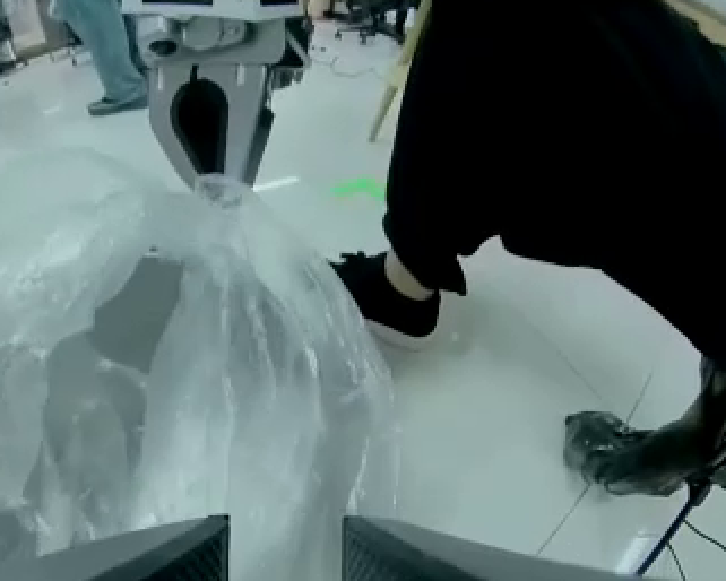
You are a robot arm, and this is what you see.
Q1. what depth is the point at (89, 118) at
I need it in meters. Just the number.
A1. 1.138

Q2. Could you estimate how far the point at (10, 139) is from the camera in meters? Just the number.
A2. 0.992

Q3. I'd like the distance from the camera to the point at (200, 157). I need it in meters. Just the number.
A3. 0.232

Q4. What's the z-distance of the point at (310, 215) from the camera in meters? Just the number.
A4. 0.811

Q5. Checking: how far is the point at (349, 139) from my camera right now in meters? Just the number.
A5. 1.180

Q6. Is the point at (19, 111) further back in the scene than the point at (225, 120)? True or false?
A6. True

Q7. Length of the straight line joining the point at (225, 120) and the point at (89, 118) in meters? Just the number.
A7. 1.546

